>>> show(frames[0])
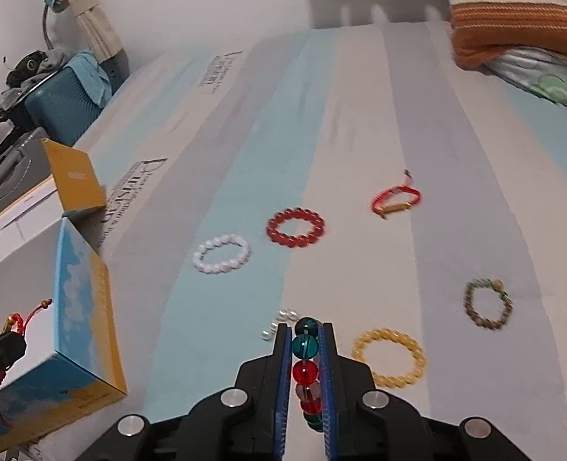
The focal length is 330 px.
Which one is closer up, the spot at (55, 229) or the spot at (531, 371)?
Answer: the spot at (531, 371)
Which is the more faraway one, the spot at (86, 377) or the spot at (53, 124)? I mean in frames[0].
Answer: the spot at (53, 124)
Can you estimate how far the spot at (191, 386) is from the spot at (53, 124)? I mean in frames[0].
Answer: about 1.093 m
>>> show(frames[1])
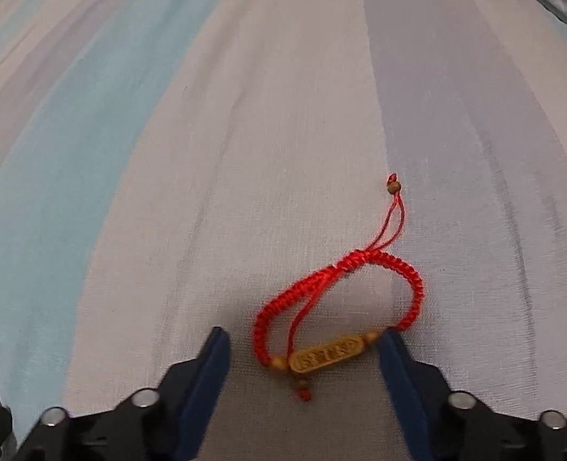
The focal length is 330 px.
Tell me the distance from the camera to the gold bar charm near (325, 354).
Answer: about 0.117 m
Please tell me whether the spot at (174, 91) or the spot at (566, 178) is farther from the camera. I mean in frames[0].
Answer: the spot at (174, 91)
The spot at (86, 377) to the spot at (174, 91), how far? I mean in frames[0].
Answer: about 0.920 m
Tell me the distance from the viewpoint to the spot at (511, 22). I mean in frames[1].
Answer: about 0.263 m
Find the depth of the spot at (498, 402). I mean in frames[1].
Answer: about 0.105 m
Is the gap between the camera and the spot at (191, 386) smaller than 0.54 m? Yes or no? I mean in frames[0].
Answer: yes
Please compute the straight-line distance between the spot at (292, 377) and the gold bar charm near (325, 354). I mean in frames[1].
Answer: about 0.016 m
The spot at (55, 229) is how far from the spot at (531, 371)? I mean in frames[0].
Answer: about 0.610 m
